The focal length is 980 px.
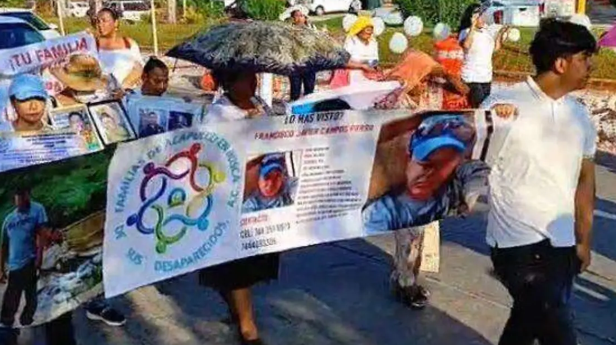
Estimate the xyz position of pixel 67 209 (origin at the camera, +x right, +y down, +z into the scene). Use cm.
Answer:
(-106, 17, 430)

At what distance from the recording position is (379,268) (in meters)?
6.90

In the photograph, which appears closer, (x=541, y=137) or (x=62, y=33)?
(x=541, y=137)

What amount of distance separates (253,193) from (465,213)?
1.27m

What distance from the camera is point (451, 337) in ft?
18.2

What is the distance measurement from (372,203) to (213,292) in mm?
1617

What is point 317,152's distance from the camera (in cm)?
514

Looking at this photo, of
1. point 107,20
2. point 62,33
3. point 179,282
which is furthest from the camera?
point 62,33

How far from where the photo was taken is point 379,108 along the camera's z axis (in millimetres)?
6378

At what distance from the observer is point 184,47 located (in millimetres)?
5906

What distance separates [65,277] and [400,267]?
2.40 m

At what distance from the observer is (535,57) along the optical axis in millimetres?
4074

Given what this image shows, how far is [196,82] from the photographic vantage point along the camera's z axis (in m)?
19.2

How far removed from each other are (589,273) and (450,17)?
940 inches

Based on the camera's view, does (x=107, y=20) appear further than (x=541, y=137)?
Yes

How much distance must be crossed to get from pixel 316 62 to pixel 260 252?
153cm

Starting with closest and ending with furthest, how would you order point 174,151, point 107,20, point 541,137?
point 541,137 → point 174,151 → point 107,20

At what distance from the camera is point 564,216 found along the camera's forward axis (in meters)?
4.06

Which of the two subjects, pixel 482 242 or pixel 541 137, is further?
pixel 482 242

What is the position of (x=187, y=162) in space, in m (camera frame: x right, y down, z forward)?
(-0.59, -0.05, 4.78)

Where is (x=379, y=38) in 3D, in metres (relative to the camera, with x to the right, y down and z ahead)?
(1.58, -2.99, 21.84)

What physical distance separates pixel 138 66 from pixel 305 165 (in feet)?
11.9

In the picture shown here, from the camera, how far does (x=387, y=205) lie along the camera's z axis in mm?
5297
